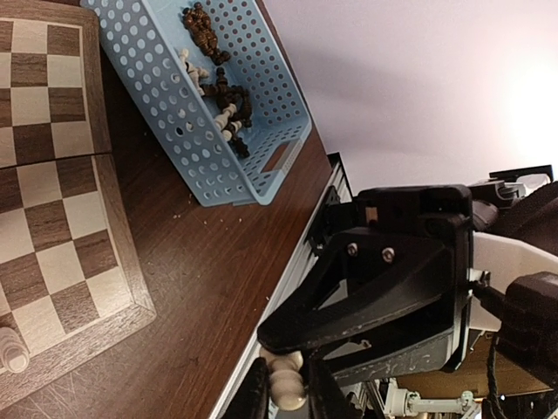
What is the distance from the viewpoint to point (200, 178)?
287 millimetres

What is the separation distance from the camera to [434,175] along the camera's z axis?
701 mm

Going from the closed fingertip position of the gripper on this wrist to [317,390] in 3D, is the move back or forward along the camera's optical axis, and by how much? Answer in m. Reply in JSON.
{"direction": "back", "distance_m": 0.021}

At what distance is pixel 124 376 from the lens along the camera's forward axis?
7.98 inches

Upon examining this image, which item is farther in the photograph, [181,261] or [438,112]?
[438,112]

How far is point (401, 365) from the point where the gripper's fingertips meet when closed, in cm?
4.8

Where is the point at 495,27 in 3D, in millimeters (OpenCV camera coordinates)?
(453, -414, 434)

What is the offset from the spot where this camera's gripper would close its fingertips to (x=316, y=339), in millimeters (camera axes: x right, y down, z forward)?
(9, -12, 1)

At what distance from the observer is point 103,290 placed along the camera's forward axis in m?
0.185

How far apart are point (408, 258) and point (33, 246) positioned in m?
0.216

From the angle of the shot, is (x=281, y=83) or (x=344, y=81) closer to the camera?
(x=281, y=83)

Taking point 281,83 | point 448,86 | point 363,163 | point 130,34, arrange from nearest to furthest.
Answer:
point 130,34
point 281,83
point 448,86
point 363,163

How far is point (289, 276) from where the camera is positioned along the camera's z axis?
0.474m

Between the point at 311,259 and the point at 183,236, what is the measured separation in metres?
0.303

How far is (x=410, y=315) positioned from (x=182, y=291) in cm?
22.9

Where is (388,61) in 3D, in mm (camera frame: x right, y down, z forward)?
(230, -356, 578)

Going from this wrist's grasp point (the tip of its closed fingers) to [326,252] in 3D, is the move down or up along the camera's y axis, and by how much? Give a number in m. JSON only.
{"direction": "up", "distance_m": 0.036}

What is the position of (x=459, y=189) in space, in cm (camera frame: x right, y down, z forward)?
(7.9, -1.3, 11.8)

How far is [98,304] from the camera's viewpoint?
0.588ft

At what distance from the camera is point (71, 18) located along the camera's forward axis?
0.163 m

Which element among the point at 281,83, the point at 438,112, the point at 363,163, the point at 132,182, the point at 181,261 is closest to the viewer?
the point at 132,182

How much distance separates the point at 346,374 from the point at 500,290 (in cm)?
8.4

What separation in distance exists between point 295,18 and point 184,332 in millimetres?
671

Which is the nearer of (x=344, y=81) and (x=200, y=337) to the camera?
(x=200, y=337)

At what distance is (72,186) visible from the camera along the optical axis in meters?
0.173

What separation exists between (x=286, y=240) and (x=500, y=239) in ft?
1.254

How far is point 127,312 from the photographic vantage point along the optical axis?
200 mm
